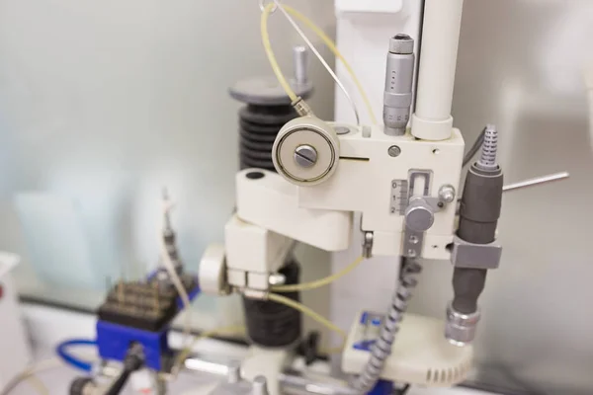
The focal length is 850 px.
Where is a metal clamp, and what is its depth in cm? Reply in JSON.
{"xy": [475, 254], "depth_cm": 56.5}
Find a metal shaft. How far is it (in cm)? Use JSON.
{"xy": [398, 84], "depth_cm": 53.6}
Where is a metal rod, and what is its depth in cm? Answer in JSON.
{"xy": [537, 181], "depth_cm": 55.6}
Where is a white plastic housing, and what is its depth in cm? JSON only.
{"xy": [378, 180], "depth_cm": 55.8}
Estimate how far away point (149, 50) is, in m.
0.76
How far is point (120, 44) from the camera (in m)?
0.76
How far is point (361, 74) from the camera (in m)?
0.66
